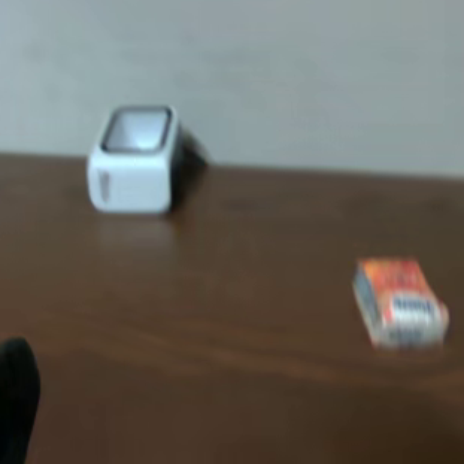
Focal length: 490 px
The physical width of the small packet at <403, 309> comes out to 6 centimetres.
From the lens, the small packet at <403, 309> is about 35 centimetres away.
